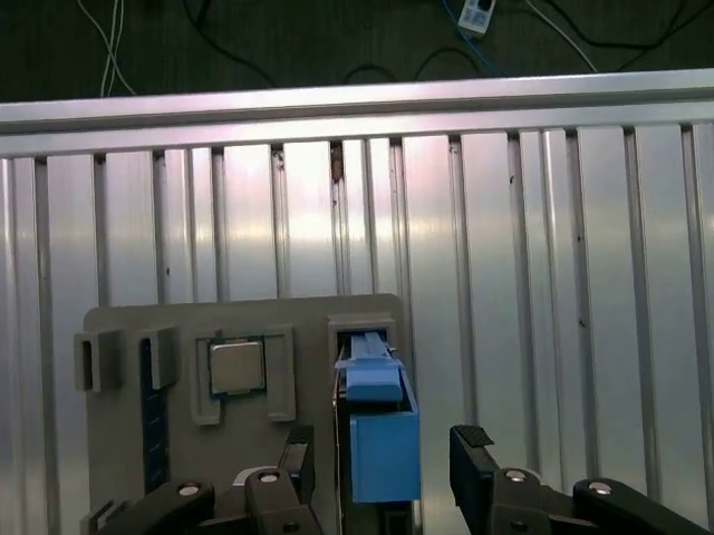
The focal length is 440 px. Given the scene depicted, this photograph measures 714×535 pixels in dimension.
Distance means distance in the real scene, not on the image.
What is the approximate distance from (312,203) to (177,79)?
3.392ft

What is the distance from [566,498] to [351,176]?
23.0cm

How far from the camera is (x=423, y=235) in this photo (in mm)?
296

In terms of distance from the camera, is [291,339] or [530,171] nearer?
[291,339]

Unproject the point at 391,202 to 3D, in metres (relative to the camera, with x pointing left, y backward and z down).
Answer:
(-0.024, -0.297, -0.047)

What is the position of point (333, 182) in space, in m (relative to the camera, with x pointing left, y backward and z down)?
(0.015, -0.300, -0.061)

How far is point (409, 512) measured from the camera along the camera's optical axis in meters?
0.137

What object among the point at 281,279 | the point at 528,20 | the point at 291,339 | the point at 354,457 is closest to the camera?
the point at 354,457

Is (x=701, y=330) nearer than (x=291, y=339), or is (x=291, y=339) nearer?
(x=291, y=339)

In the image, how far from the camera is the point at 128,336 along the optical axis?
0.927 ft

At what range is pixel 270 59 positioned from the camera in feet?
3.690

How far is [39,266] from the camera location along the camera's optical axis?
0.295 m

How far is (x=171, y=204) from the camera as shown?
0.969ft

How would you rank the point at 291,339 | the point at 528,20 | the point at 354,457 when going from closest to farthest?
1. the point at 354,457
2. the point at 291,339
3. the point at 528,20

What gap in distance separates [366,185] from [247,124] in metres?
0.090

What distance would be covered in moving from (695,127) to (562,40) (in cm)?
103.0

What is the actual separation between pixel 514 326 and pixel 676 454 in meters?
0.138

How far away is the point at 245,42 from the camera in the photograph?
1126 mm

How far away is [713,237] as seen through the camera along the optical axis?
29.7cm

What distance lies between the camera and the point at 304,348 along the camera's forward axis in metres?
0.283

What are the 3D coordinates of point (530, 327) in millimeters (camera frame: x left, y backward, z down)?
(-118, -296, 37)

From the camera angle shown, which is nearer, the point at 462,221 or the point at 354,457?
the point at 354,457
